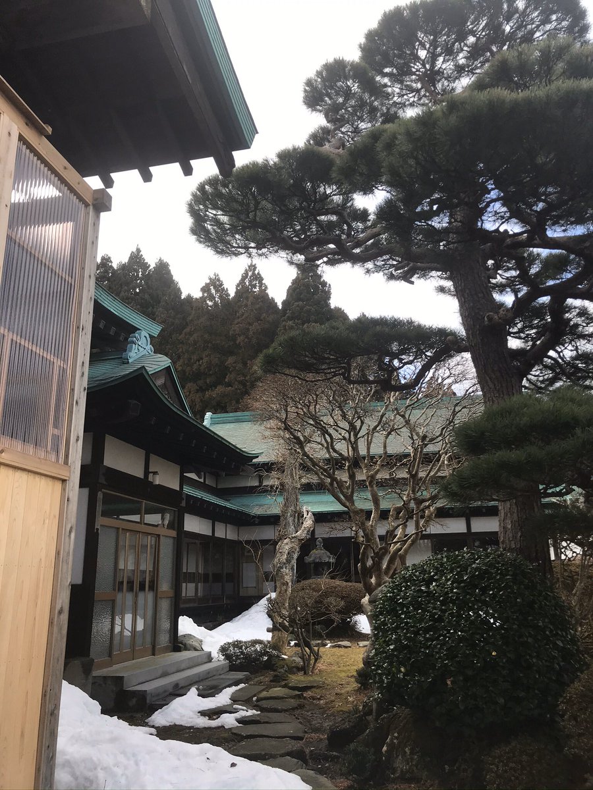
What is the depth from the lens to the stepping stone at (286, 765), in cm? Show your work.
Opposite edges: (261, 762), (305, 767)
Real size across the line of sight ≈ 34.4 cm
Size in pixels = √((305 - 261)² + (767 - 762)²) = 44 px
Focal length ≈ 590 px
Depth = focal length × real size / size in pixels = 590 × 34.4 / 44 = 461.3 cm
